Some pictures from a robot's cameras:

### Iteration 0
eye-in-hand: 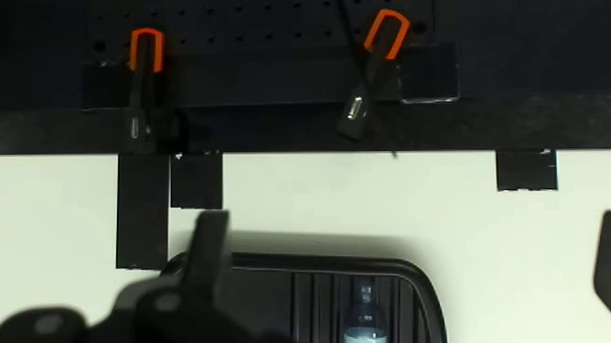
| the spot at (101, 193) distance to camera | 640mm |

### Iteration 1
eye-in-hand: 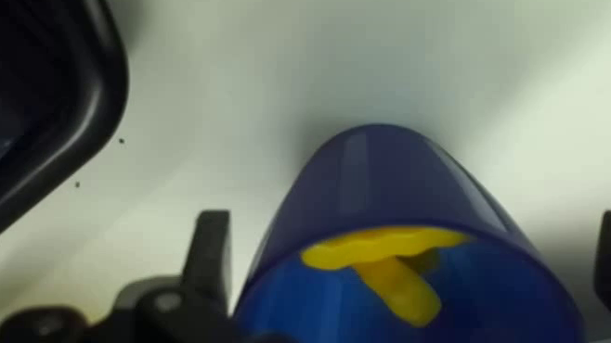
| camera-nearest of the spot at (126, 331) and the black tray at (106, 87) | the spot at (126, 331) |
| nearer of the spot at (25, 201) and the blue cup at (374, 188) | the blue cup at (374, 188) |

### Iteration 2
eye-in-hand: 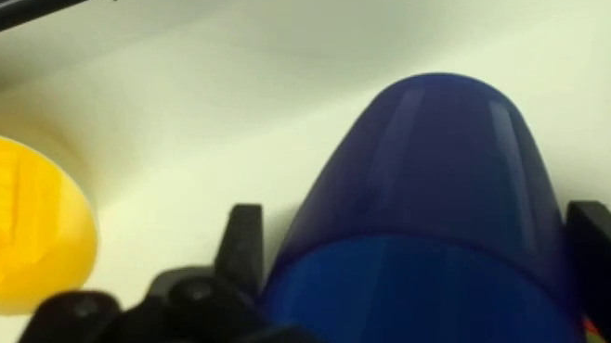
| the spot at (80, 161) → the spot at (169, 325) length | 182mm |
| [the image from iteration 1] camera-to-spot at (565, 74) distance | 208mm |
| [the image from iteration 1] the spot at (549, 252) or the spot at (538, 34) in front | the spot at (538, 34) |
